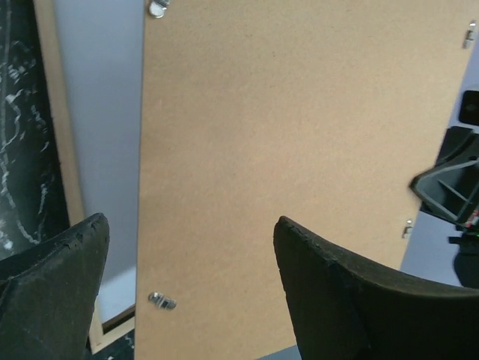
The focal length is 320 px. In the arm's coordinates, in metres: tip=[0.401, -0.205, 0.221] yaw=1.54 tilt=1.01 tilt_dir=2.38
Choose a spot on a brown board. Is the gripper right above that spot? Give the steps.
Brown board: pixel (301, 89)
Going straight down, the gripper lands at: (25, 172)
Gap right in the image ~ 0.109 m
Gap up in the image ~ 0.066 m
Image right, in the arm's axes = (cos(yaw), sin(yaw)) = (cos(1.54), sin(1.54)) = (0.031, 1.000)
Image up, in the arm's axes = (-sin(yaw), cos(yaw)) = (-1.000, 0.031)
Move = gap right * image right + gap up * image up = 0.109 * (0.031, 1.000) + 0.066 * (-1.000, 0.031) = (-0.063, 0.111) m
Goal = tip + move = (0.401, -0.205) + (-0.063, 0.111) = (0.338, -0.094) m
Distance to move = sqrt((-0.063)**2 + 0.111**2) = 0.128 m
Lined up (within 0.02 m)? 0.128 >= 0.02, so no
